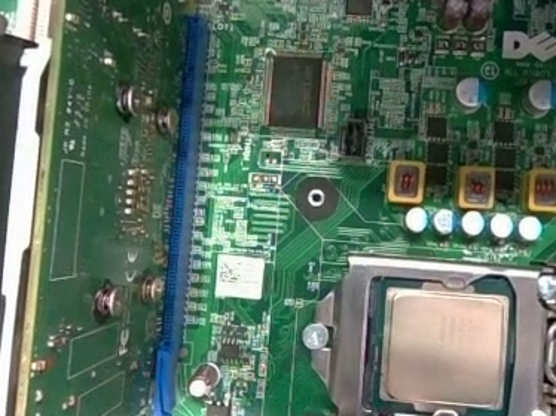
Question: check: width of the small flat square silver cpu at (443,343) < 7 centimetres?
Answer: Yes.

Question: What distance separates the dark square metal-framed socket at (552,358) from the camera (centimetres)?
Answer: 15.5 centimetres.

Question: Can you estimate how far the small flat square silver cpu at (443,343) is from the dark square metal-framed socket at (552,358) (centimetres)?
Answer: 2.9 centimetres.

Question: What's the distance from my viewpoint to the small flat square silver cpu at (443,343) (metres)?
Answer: 0.154 metres.

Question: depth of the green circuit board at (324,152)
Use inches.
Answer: 6.5 inches.

